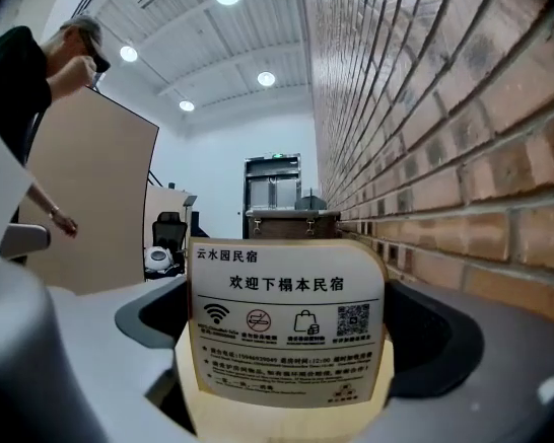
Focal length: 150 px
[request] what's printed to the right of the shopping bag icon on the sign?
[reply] a QR code
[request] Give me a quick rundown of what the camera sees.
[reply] A gripper faces a white sign with Chinese text, in a high-ceilinged room with a brick wall on the right and a person in a dark top on the left.
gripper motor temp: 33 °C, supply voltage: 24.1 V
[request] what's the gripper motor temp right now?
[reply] The gripper motor is at 33 °C.
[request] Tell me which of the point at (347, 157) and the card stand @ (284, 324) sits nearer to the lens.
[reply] The card stand @ (284, 324)
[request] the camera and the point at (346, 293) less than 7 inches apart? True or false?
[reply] True
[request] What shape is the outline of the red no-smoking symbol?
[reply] a circle
